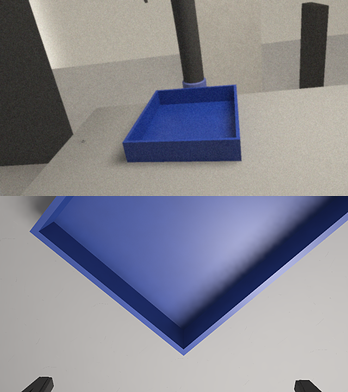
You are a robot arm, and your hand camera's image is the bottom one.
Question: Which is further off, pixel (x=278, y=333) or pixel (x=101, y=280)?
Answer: pixel (x=278, y=333)

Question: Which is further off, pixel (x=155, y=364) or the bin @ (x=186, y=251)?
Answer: pixel (x=155, y=364)

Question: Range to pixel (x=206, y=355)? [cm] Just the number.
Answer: 51.3

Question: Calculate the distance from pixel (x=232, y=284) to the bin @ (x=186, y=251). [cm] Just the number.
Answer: 8.0

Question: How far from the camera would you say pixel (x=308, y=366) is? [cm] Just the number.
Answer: 51.7

